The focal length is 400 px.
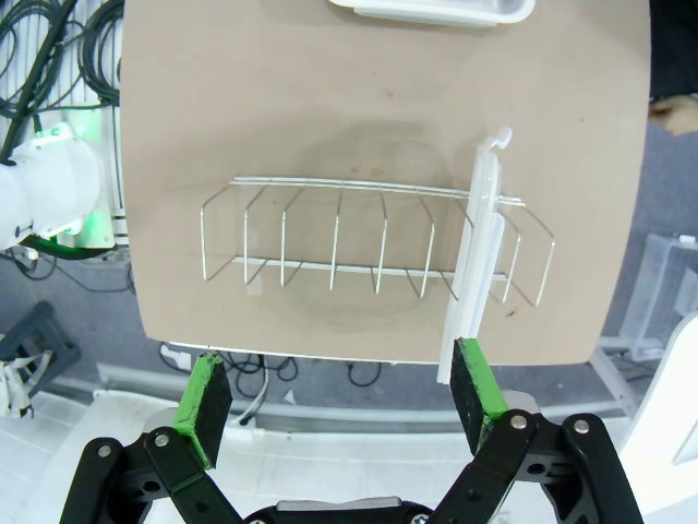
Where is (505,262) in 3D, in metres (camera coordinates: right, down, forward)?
(0.165, -0.007, 0.410)

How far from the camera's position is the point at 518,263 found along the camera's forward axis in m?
0.408

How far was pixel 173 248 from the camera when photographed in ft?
1.408

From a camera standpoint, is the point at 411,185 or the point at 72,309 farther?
the point at 72,309

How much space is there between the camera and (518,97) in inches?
13.94

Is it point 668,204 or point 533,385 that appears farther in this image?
point 533,385

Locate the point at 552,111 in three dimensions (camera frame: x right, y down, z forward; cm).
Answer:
(20.7, -16.4, 35.5)

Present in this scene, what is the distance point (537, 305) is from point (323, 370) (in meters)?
1.356

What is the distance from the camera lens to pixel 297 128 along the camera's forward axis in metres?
0.381

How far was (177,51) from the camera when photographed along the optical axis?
0.359 metres

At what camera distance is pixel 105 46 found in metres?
0.473

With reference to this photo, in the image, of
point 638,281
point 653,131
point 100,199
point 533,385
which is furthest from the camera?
point 533,385

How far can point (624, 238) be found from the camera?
0.389 meters

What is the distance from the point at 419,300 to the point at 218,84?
319mm

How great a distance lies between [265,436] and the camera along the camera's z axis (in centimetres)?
176.1

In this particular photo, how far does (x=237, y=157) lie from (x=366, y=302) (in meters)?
0.210

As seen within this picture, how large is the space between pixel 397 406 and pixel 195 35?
1643mm

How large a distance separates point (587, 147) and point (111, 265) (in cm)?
181.1

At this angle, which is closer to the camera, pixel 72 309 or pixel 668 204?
pixel 668 204

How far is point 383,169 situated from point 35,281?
83.34 inches

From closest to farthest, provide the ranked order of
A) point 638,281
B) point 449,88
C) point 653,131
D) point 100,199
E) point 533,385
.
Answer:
point 449,88
point 100,199
point 653,131
point 638,281
point 533,385

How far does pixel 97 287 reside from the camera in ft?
5.255

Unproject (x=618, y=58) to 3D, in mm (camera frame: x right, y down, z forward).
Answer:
(297, -235, 326)
